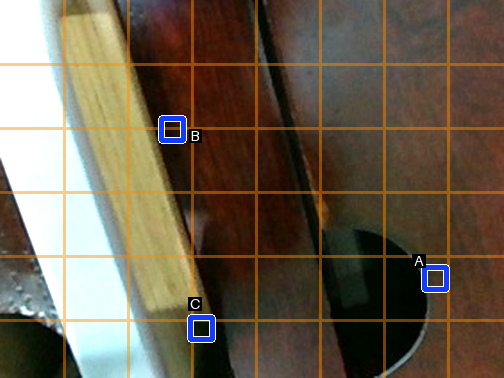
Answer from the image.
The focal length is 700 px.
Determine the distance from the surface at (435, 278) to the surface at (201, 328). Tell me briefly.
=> I get 54 mm.
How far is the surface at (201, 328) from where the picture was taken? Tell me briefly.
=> Estimated at 153 mm.
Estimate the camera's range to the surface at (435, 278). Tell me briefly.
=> The camera is 163 mm from the surface at (435, 278).
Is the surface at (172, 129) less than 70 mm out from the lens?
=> No.
